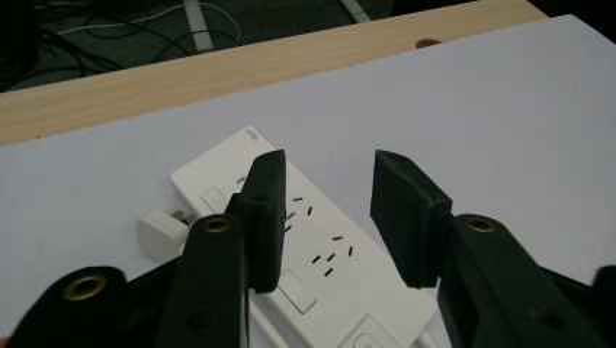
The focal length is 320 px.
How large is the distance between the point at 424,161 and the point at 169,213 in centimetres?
24.1

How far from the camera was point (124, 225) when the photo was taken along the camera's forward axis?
254mm

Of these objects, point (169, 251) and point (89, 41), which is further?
point (89, 41)

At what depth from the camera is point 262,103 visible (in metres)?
0.336

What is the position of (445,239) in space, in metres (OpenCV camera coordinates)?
(0.035, 0.017, 0.080)

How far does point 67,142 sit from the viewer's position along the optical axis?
0.950ft

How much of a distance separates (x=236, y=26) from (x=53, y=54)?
2.478ft

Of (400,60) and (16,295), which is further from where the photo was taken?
(400,60)

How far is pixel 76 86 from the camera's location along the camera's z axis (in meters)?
0.354

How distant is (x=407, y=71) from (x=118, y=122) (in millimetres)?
324

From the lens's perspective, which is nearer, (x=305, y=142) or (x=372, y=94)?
(x=305, y=142)

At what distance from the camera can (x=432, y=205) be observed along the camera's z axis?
7.8cm

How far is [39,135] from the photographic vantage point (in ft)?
1.026

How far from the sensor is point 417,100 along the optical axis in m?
0.356

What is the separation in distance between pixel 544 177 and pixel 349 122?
0.204 meters

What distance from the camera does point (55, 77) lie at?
1193 millimetres

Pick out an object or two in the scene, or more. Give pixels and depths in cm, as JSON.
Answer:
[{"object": "small white plug", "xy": [163, 234], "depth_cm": 21.6}, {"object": "strip", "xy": [218, 186], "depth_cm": 25.3}]

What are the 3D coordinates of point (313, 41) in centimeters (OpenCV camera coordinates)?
(0.7, -18.2, 43.1)
